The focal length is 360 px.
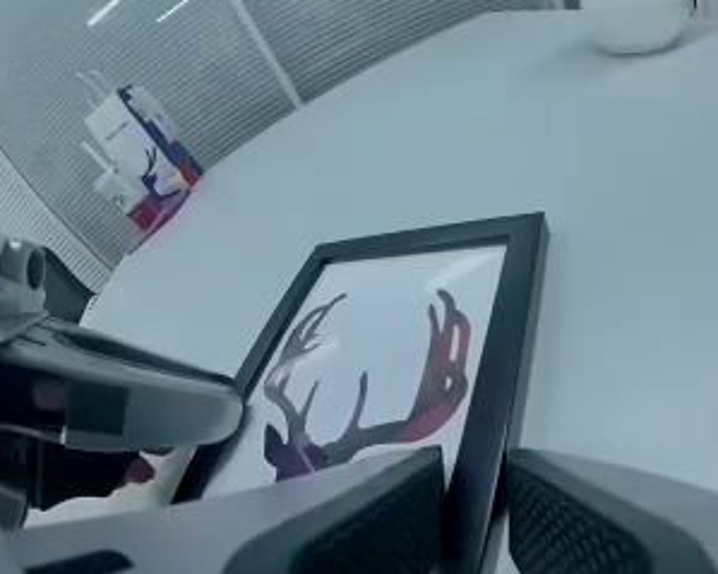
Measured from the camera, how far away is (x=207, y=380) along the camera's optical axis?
16.6 cm

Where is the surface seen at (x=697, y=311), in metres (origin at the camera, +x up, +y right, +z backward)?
(-0.010, 0.122, -0.094)

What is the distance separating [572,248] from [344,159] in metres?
0.306

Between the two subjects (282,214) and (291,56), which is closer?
(282,214)

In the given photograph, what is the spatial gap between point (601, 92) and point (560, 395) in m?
0.263

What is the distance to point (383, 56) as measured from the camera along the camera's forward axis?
1261mm

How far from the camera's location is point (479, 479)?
104 millimetres

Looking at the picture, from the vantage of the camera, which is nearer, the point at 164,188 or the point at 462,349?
the point at 462,349

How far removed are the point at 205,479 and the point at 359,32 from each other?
1452 mm

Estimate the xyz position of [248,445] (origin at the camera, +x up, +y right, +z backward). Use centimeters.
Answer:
(-7.2, -5.4, -16.8)

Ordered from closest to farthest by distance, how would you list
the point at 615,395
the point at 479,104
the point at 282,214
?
the point at 615,395, the point at 479,104, the point at 282,214

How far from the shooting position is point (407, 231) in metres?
0.192

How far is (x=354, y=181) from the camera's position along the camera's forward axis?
0.341 m

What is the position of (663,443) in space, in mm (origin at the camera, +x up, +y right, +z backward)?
(-50, 89, -79)

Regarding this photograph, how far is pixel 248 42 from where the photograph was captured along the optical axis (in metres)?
1.185

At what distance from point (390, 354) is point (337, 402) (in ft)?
0.099

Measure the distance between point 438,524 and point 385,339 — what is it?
0.255 ft

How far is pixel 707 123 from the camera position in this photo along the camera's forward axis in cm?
14.4

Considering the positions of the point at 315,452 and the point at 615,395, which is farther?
the point at 315,452

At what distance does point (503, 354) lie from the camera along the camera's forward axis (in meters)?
0.123

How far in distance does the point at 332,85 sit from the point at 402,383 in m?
1.423

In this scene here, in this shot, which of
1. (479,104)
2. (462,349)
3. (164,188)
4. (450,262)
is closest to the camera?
(462,349)

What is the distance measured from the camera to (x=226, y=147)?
54.92 inches
